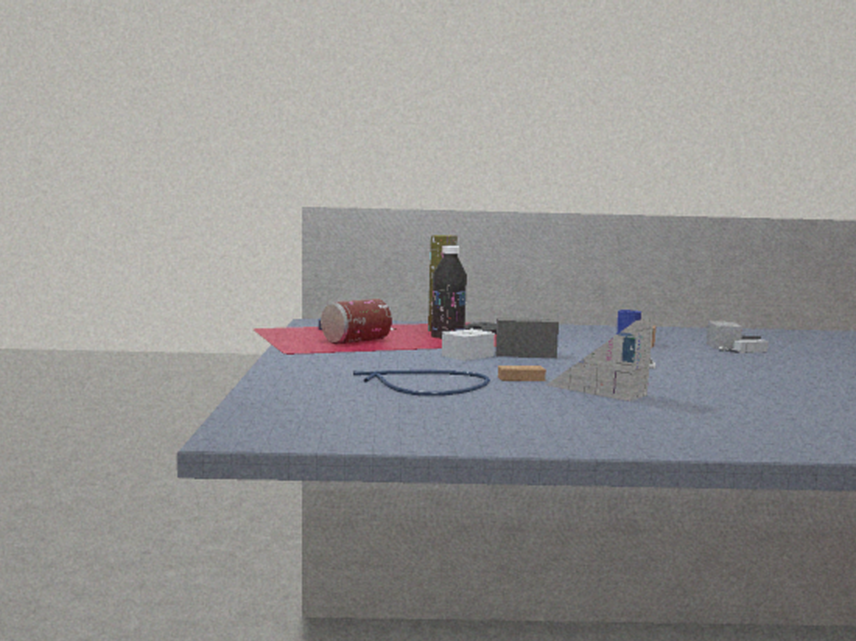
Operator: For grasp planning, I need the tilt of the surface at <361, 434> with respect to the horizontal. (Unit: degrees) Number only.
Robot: 0
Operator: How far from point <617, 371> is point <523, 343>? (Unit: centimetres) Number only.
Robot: 30.5
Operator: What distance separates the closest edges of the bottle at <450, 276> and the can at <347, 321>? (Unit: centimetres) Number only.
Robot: 9.5
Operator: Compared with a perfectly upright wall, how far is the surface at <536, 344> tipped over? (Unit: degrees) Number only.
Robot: 0
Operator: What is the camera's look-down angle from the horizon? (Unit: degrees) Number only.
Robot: 8
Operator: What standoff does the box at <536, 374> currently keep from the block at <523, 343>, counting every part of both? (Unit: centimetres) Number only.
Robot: 16.6
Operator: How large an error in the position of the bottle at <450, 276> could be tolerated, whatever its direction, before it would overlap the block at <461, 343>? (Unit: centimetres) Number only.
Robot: 12.7
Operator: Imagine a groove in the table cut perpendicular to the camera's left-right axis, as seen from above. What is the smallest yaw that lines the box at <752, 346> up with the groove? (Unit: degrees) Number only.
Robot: 67
